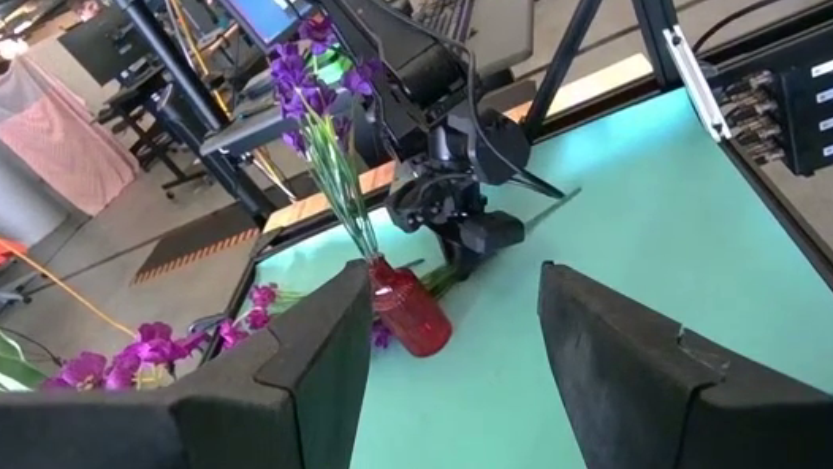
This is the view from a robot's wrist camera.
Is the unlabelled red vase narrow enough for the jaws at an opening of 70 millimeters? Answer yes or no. yes
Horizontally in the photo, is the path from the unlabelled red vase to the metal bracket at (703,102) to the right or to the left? right
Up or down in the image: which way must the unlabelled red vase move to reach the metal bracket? up
